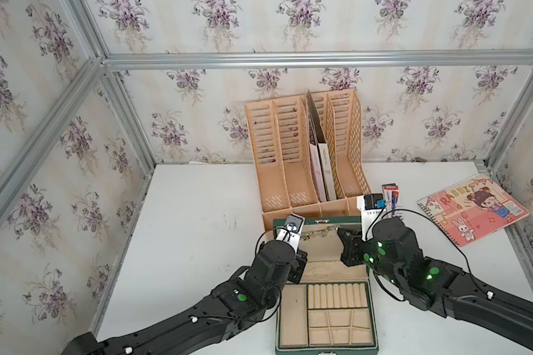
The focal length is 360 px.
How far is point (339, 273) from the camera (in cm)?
91.0
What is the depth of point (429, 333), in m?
0.860
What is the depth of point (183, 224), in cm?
106.7
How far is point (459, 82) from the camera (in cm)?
105.5
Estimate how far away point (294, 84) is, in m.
1.066
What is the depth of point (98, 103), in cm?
98.9
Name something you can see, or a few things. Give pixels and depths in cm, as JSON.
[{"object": "pink cartoon spiral notebook", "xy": [472, 210], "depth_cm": 110.3}, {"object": "books in file organizer", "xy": [323, 152], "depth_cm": 86.8}]
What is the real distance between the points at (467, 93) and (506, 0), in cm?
26.5
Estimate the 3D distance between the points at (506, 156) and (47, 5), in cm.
134.1
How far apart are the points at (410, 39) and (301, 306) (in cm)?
75.5
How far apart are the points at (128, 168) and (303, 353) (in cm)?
79.3
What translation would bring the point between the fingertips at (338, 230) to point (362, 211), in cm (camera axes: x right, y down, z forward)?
4.0, -4.6, -9.0
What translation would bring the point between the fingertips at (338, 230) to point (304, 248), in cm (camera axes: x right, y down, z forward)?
-7.6, 5.0, 7.3
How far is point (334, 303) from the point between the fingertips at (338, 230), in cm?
19.1
